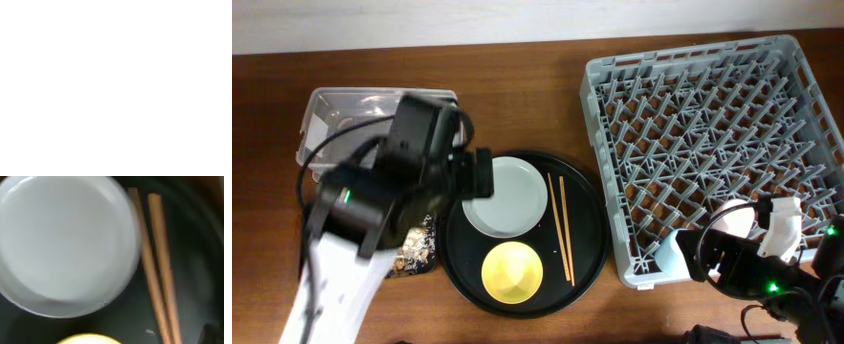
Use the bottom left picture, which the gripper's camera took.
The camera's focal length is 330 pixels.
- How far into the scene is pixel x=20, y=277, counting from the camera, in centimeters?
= 38.7
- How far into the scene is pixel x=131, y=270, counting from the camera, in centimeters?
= 40.6
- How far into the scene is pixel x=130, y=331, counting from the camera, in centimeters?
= 42.5
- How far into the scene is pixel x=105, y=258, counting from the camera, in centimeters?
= 41.5
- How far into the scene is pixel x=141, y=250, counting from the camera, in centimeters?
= 42.9
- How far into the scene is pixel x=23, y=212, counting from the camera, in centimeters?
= 38.8
